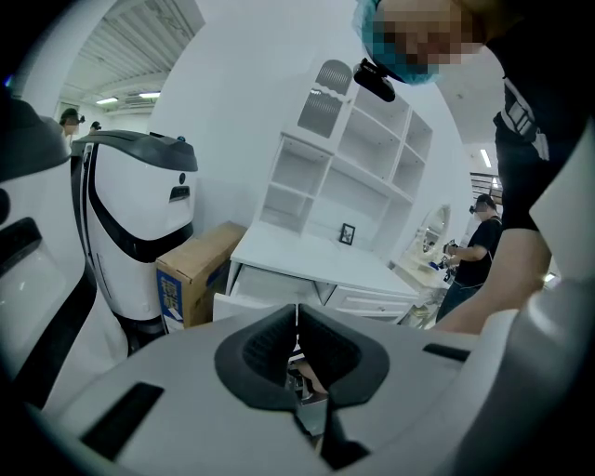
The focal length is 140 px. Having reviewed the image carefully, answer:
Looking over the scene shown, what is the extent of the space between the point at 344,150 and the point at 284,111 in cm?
52.4

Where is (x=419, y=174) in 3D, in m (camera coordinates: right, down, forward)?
(0.963, -0.493, 0.846)

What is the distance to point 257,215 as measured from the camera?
2.622 feet

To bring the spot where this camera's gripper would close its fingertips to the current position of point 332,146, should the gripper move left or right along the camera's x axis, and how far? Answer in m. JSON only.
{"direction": "right", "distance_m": 0.182}

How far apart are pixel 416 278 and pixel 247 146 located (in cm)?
179.1

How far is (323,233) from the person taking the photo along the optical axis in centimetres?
113.5

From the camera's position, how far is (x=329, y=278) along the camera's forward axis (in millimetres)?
527

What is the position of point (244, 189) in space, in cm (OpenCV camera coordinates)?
(-39.0, -34.8, 96.0)

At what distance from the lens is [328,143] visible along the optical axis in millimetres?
672

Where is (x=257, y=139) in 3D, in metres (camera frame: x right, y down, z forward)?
(-0.279, -0.687, 0.860)

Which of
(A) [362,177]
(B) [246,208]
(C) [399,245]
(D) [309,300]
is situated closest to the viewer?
(D) [309,300]

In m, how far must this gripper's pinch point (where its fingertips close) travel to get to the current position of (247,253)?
0.423

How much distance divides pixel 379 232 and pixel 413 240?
61.1 cm

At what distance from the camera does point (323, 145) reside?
672 millimetres

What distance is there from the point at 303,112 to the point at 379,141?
0.650 m

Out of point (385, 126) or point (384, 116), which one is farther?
point (384, 116)

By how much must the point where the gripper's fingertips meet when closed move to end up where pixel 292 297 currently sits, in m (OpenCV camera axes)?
(-0.029, 0.204, 0.450)

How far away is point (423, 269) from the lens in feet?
4.402

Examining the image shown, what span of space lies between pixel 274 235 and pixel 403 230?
0.998 meters

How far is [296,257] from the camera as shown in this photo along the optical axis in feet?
1.977

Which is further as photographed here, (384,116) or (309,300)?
(384,116)

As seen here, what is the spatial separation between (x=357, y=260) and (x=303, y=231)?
1.298 feet

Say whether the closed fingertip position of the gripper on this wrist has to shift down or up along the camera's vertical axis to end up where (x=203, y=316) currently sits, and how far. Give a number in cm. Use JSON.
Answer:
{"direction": "down", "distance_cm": 32.1}

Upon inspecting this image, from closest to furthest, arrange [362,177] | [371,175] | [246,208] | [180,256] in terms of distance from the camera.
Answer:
[180,256], [371,175], [362,177], [246,208]

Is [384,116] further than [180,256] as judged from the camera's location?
Yes

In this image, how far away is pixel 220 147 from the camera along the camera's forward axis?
843 mm

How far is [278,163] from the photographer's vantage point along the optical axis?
0.919 metres
